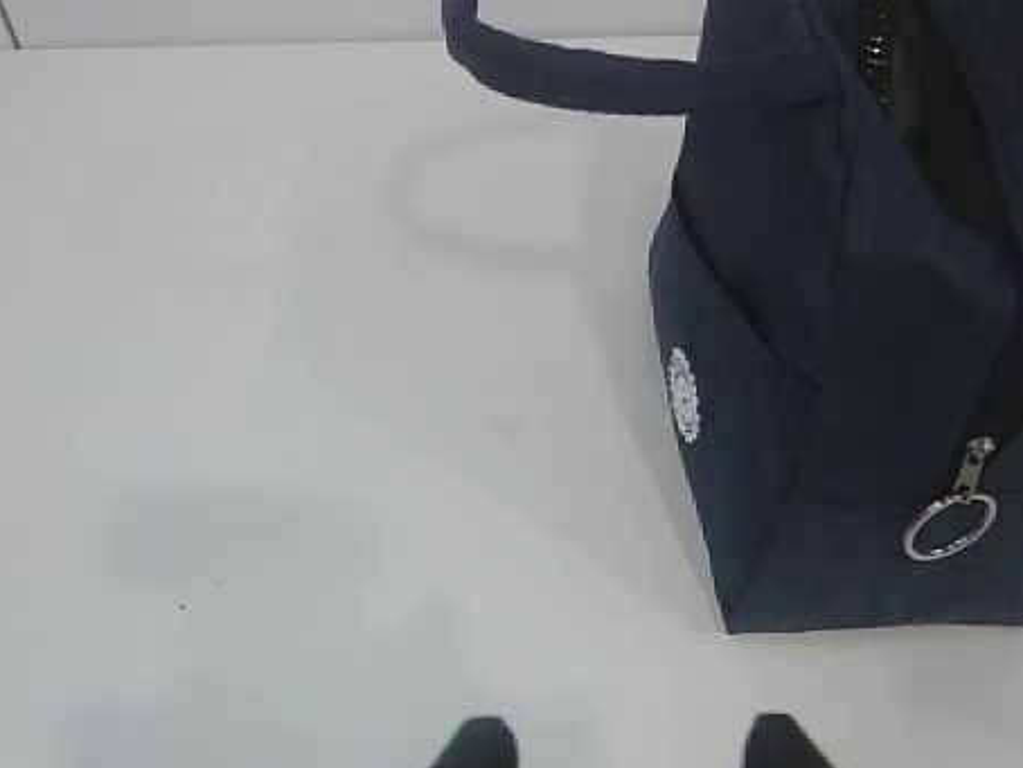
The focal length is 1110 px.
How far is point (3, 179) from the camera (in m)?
0.559
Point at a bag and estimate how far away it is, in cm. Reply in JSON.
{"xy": [900, 341], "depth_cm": 31.3}
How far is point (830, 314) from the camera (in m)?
0.314
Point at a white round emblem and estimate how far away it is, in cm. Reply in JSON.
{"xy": [681, 395], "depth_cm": 41.1}
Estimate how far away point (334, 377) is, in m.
0.489
